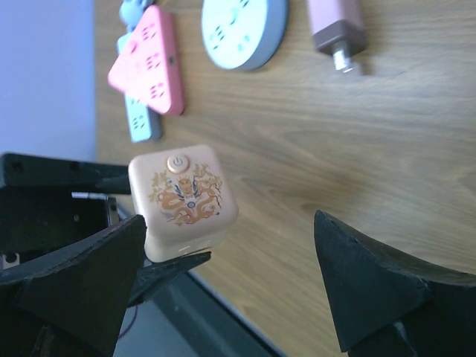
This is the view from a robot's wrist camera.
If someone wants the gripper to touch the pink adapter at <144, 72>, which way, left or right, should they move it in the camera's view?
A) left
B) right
A
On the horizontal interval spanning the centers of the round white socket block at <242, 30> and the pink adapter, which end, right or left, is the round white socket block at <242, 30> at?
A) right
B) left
A
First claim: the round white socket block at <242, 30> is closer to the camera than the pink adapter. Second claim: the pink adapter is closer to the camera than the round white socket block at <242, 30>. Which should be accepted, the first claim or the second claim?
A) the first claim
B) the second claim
A
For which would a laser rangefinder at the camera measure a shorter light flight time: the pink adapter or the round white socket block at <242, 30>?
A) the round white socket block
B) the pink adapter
A
